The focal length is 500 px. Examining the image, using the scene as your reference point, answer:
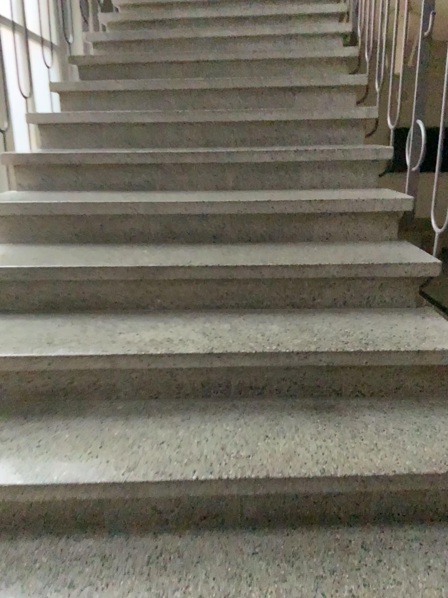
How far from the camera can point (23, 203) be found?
6.16ft

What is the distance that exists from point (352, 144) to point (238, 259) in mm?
850

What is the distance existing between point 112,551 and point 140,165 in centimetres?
152

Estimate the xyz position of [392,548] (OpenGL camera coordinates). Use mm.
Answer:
(365, -554, -1073)

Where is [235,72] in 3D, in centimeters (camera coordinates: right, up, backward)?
(7, 117, -265)

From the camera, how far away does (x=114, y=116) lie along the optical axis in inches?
91.9

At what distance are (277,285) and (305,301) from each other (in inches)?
4.3

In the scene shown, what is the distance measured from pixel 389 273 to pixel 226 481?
845mm

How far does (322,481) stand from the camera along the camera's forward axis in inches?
42.9

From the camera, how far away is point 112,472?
109 cm

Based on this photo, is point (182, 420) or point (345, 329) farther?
point (345, 329)

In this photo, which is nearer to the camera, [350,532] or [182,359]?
[350,532]

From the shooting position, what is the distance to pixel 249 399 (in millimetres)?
1380

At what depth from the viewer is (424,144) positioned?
1784mm

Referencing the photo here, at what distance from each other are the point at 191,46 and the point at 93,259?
1816mm

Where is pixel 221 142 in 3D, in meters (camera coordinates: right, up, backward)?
(-0.01, 0.69, -2.28)

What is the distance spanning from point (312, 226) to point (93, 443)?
42.7 inches

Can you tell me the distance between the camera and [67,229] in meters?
1.87

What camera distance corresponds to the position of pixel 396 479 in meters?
1.08

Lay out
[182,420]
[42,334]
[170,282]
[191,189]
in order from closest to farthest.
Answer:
[182,420], [42,334], [170,282], [191,189]

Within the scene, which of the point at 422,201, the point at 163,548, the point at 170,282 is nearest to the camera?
the point at 163,548

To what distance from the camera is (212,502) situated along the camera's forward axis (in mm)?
1143
